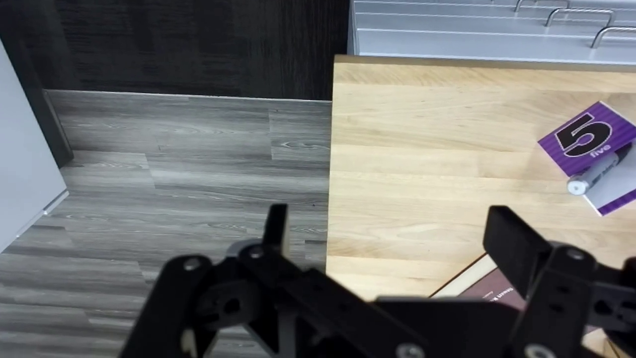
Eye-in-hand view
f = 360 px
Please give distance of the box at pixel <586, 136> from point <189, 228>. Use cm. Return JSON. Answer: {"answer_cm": 168.1}
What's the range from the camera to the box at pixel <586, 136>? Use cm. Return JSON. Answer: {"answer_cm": 41.6}
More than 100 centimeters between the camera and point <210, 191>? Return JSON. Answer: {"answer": true}
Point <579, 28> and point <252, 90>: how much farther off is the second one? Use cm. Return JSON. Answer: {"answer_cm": 75.1}
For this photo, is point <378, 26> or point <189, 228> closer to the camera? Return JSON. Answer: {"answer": "point <378, 26>"}
